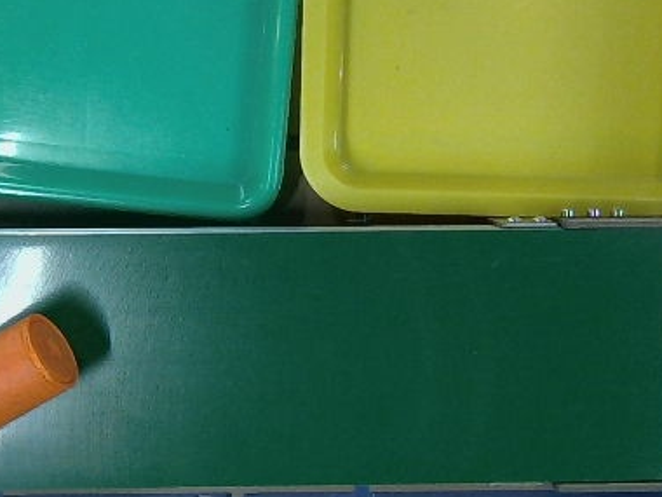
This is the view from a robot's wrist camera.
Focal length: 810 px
Could you estimate how far the spot at pixel <377, 459> is from the camera?
Answer: about 18.5 in
Could you estimate how far the spot at pixel <633, 51> is from the camera?
Answer: about 20.0 in
Could you estimate how far the spot at pixel <155, 136> is from the camera?
Answer: about 20.3 in
Could you estimate how far the spot at pixel <47, 20> is from the camera?
Answer: about 20.0 in
